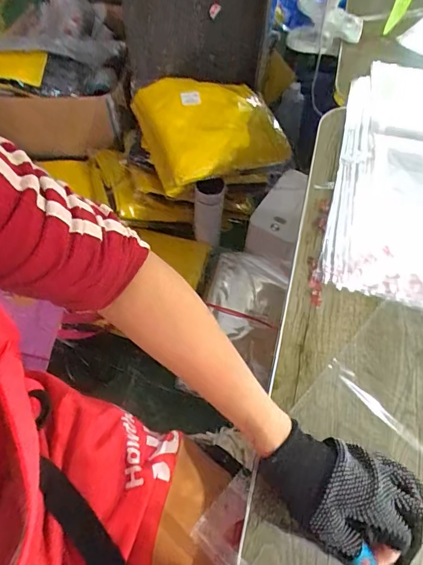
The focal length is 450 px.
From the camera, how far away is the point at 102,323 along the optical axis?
2.953ft

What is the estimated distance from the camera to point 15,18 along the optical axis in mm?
1237

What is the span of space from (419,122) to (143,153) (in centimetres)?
58.6

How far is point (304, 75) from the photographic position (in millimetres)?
1076

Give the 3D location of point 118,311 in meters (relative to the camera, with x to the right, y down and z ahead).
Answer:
(-0.082, 0.026, 0.398)

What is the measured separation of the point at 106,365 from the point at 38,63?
0.74m

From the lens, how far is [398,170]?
64.2 cm

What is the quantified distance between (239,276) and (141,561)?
26.30 inches

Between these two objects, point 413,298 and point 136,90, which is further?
point 136,90

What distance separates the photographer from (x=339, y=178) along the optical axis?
63.7 centimetres

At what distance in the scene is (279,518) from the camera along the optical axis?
39.7 cm

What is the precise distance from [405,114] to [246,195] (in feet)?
1.20

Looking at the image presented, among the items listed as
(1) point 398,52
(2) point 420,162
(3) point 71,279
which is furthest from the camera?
(1) point 398,52

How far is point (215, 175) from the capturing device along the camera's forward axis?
90.8 centimetres

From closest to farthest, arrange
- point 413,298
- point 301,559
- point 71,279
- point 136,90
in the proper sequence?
point 71,279, point 301,559, point 413,298, point 136,90

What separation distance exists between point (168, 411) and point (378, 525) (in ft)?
1.98

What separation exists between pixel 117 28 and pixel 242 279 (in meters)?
0.72

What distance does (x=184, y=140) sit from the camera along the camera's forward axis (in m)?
0.89

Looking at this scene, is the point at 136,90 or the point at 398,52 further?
the point at 136,90

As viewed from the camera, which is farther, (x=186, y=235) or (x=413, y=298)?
(x=186, y=235)

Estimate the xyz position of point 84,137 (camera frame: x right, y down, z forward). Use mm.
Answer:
(-304, -348, 1072)

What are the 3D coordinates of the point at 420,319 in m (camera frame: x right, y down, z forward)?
(0.238, 0.042, 0.510)

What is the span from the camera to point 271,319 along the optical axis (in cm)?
94.3
